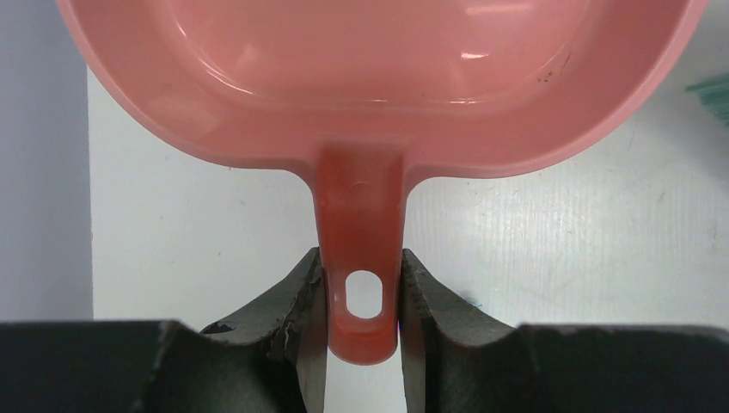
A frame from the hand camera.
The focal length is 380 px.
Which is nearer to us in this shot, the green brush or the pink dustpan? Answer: pink dustpan
